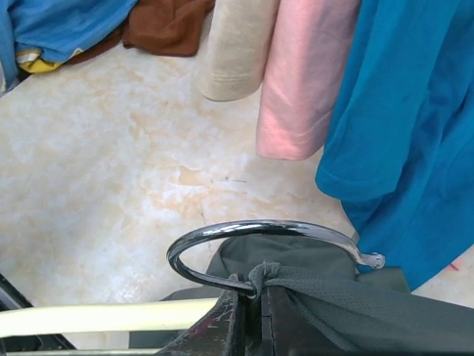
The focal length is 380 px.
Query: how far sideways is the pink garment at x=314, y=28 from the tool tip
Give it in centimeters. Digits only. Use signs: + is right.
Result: 3.2
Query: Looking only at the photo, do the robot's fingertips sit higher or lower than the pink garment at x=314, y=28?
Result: lower
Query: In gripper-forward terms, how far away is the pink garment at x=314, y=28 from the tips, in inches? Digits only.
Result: 6.2
